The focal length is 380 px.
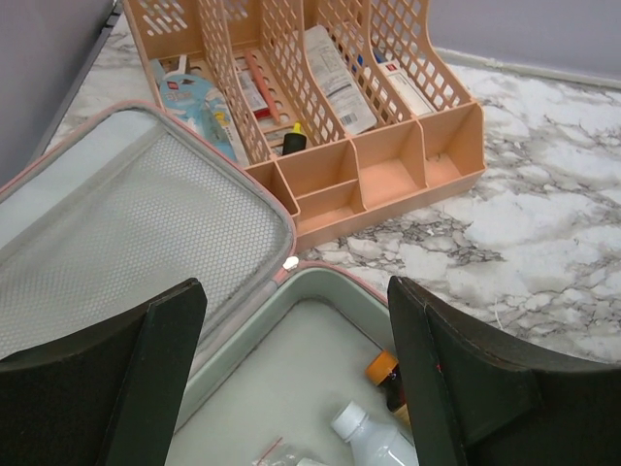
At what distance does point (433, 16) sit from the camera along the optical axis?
57.1 centimetres

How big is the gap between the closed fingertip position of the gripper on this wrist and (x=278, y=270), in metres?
0.160

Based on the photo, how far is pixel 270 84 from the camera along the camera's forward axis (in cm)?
51.3

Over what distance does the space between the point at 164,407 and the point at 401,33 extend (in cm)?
52.3

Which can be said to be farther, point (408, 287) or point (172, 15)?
point (172, 15)

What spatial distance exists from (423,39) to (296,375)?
1.352ft

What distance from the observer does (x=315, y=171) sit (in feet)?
1.317

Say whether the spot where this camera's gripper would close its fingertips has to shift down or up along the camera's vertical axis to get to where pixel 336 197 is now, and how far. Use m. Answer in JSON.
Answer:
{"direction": "up", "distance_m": 0.061}

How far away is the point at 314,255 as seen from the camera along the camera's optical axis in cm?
41.4

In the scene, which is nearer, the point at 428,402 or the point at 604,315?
the point at 428,402

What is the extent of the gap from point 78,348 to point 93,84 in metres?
0.524

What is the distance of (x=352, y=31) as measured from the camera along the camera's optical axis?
46.3cm

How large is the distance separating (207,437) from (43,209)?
0.753ft

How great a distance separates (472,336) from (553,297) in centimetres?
41.0

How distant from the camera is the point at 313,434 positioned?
1.073 feet

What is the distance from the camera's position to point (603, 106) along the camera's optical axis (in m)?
0.576

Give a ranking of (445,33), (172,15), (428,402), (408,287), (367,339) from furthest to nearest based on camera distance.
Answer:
(445,33)
(172,15)
(367,339)
(408,287)
(428,402)

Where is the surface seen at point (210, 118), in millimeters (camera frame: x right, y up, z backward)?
(-119, 137, -435)

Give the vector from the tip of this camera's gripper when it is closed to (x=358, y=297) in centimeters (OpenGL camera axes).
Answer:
(4.5, -3.3, -17.9)

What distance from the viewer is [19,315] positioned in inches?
10.94

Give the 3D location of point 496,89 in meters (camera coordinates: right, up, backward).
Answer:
(0.274, 0.223, -0.568)

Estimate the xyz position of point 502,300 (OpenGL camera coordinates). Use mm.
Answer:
(205, -68, -413)

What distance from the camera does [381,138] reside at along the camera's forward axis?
400mm

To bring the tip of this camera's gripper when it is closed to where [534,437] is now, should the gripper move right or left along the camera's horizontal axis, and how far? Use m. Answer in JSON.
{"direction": "right", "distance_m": 0.041}

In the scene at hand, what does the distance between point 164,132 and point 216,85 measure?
0.188m

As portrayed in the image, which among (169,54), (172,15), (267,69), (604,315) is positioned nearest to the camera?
(604,315)

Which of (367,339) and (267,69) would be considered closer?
(367,339)
